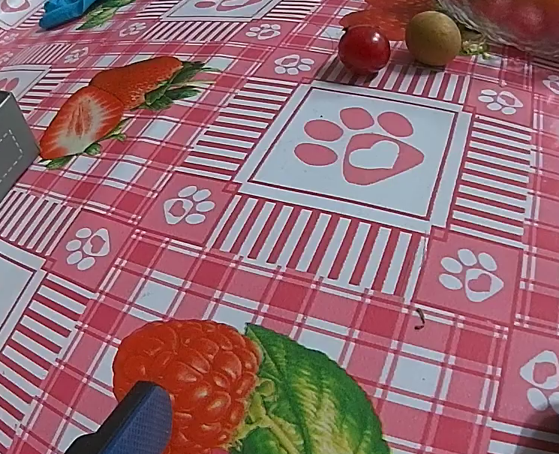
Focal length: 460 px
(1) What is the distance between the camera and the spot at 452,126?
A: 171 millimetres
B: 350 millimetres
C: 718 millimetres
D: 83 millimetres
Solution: A
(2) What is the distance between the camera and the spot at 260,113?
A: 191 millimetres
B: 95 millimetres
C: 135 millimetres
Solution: A
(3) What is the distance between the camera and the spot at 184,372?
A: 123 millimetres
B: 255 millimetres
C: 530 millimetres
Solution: A
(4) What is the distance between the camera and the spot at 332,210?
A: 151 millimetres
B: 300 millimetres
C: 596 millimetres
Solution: A
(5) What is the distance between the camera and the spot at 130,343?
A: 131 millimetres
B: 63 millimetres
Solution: A
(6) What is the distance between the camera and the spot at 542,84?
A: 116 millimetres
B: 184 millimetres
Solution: B
